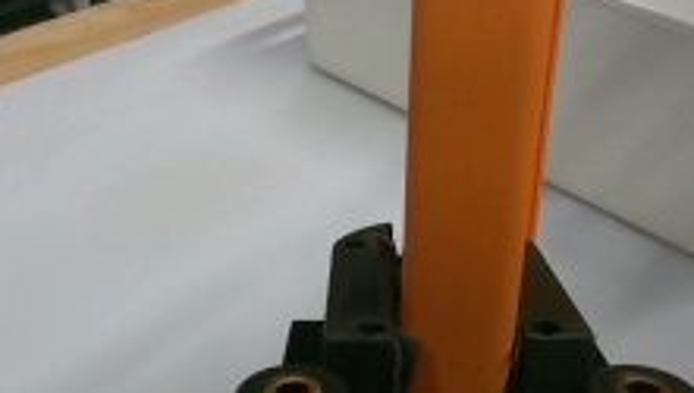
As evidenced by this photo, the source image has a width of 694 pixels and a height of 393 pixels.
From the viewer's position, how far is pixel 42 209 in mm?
297

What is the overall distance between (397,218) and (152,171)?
11.6 centimetres

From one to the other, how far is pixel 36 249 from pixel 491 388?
0.801ft

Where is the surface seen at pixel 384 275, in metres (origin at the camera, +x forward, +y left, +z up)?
(0.094, -0.005, -0.011)

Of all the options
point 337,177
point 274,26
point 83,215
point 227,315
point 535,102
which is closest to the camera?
point 535,102

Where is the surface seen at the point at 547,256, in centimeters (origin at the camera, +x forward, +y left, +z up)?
(28.4, -8.4, -2.5)

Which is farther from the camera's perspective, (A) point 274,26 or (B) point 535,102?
(A) point 274,26

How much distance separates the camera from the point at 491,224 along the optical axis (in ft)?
0.242

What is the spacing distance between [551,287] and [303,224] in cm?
21.0

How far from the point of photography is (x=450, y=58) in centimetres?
6.9

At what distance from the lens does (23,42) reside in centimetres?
46.0

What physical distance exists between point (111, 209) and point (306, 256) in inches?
3.52

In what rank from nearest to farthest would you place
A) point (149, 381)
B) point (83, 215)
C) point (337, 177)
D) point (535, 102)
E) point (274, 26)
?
point (535, 102), point (149, 381), point (83, 215), point (337, 177), point (274, 26)

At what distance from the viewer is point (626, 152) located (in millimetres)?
281

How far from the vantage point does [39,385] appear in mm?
225

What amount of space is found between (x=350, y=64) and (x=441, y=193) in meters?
0.307

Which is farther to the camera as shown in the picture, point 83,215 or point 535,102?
point 83,215

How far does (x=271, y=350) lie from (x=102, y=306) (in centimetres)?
6.7

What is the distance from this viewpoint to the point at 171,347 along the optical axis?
240 mm

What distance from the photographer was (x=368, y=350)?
3.03 inches

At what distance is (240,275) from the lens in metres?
0.269

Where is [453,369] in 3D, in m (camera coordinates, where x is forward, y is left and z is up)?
(0.079, -0.013, -0.021)
